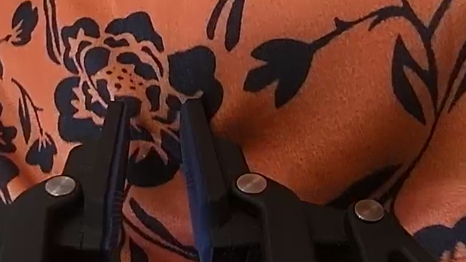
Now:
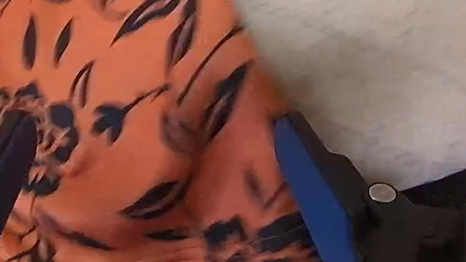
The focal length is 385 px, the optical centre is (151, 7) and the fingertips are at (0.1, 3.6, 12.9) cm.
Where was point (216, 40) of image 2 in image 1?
out of view
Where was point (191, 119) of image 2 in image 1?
[446, 58]
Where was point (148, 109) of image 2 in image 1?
[362, 43]
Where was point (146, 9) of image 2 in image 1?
out of view
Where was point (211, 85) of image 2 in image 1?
out of view
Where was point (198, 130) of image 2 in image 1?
[450, 77]
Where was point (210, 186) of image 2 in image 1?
[441, 170]
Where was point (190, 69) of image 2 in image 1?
out of view
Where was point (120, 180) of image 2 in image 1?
[300, 160]
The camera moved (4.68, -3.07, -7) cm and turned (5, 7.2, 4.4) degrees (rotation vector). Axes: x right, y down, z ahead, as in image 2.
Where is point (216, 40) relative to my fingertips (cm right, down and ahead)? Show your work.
In image 1: out of view, so can't triangulate
Depth ~ 15.0 cm
Right of the camera = (x - centre x) * depth / focal length = (216 - 151) * 15.0 / 385 = 2.5 cm
Down from the camera = (y - centre y) * depth / focal length = (40 - 7) * 15.0 / 385 = 1.3 cm
Offset = (right, down, depth) - fingertips = (2.5, 1.3, 15.0) - (0.1, 3.6, 12.9) = (2.4, -2.3, 2.1) cm
Between the fingers? no
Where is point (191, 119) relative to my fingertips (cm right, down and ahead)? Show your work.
In image 1: (446, 58)
Lens distortion: too large to triangulate
Depth ~ 15.1 cm
Right of the camera ~ 1.6 cm
Down from the camera ~ 4.6 cm
Offset = (right, down, depth) - fingertips = (1.6, 4.6, 15.1) - (0.1, 3.6, 12.9) = (1.5, 1.0, 2.2) cm
Between the fingers? no
